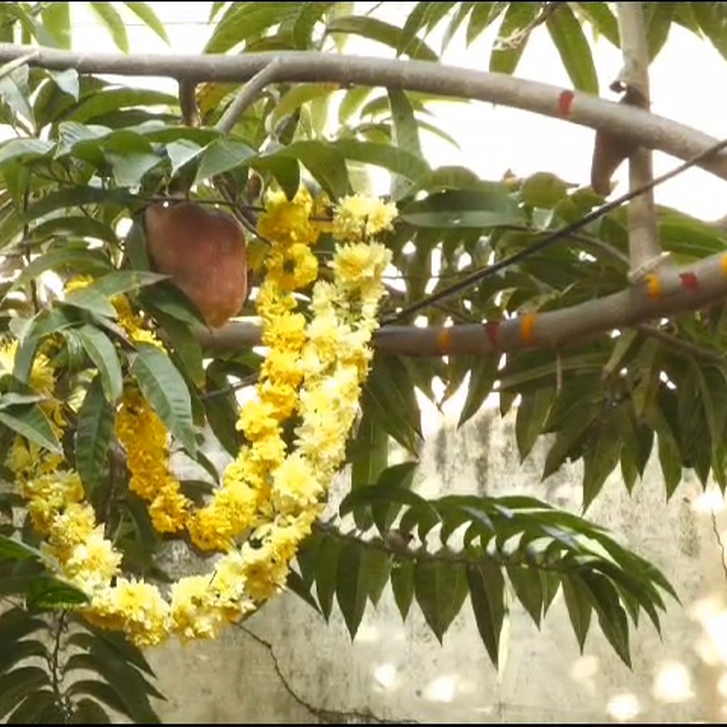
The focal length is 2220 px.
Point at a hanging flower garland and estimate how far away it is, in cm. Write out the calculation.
Pixel: (262, 467)
Edges: (99, 621), (394, 212)
Apparent size = √((394 − 99)² + (621 − 212)²) = 504 px
Physical size ≈ 36.1 cm
Distance from the camera = focal length × physical size ÷ apparent size = 2220 × 36.1 ÷ 504 = 159.0 cm
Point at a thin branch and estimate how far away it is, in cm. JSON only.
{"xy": [383, 74], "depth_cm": 165.1}
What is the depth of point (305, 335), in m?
1.612
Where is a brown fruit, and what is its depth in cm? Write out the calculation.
Pixel: (200, 256)
Edges: (162, 203), (238, 311)
Apparent size = √((238 − 162)² + (311 − 203)²) = 132 px
Physical size ≈ 9.6 cm
Distance from the camera = focal length × physical size ÷ apparent size = 2220 × 9.6 ÷ 132 = 161.5 cm
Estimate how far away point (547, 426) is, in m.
1.902
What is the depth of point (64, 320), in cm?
155.1
